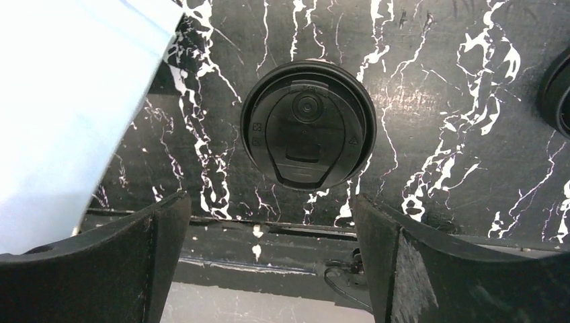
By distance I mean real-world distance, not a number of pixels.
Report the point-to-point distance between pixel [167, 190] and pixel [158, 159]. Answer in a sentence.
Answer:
The actual distance between pixel [167, 190] and pixel [158, 159] is close to 4.5 centimeters.
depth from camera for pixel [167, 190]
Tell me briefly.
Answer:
From the lens, pixel [167, 190] is about 37.5 centimeters away.
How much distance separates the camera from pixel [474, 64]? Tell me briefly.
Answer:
The z-distance from the camera to pixel [474, 64] is 25.4 centimeters.
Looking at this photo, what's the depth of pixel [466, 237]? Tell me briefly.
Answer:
Pixel [466, 237] sits 33.9 centimeters from the camera.
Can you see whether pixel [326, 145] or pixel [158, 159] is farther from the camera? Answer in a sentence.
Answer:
Of the two, pixel [326, 145] and pixel [158, 159], the farther is pixel [158, 159].
